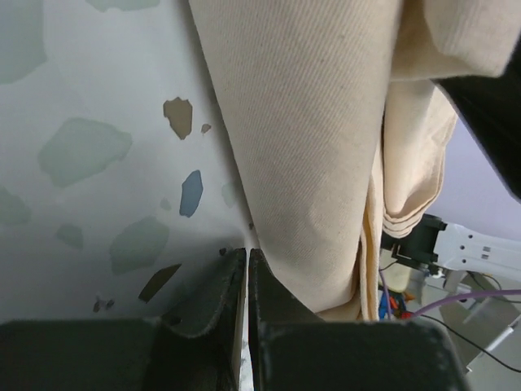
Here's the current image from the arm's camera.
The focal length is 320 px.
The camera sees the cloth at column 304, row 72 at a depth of 7 centimeters.
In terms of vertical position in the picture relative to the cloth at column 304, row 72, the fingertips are further down.
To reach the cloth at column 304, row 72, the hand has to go right.
